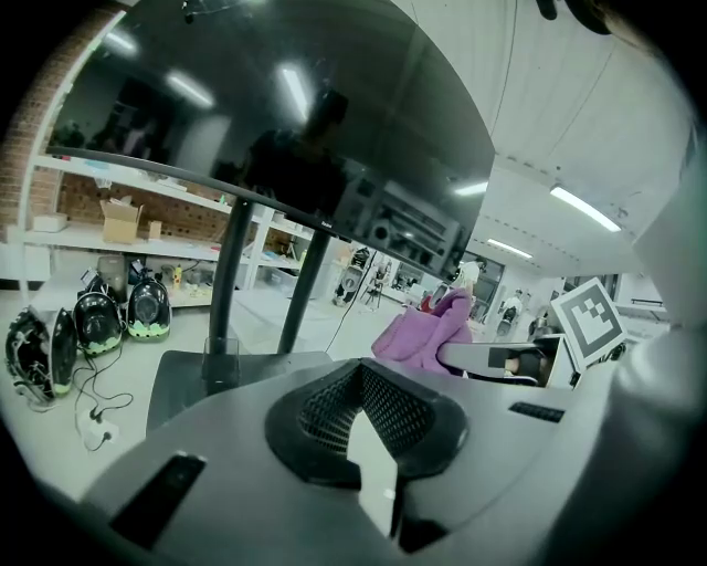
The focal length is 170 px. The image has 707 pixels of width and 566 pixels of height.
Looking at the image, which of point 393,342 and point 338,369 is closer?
point 338,369

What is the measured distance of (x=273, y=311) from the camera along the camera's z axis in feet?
5.218

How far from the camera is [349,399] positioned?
0.294 feet

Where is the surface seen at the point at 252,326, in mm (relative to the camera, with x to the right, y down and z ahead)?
(-884, 410, 1242)

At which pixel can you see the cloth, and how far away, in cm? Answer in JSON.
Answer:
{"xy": [425, 333], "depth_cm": 18.2}

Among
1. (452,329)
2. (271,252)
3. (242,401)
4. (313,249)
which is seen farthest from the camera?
(271,252)

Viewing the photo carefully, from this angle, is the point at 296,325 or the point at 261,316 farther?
the point at 261,316

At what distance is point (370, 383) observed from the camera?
0.302ft

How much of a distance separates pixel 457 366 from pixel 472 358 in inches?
0.68

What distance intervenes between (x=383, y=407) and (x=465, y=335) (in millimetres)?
156

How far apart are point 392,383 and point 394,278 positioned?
5993 mm

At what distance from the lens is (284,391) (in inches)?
2.62

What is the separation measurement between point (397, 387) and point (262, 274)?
2.478 metres

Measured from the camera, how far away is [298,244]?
2723mm

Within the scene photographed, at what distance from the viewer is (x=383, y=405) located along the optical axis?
0.263 ft

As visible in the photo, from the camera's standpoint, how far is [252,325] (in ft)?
4.102

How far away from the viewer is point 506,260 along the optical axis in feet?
14.235

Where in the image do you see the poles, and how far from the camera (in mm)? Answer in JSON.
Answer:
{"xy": [225, 278], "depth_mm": 351}

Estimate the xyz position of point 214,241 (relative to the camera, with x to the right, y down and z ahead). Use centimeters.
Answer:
(-174.8, -45.0, 165.8)
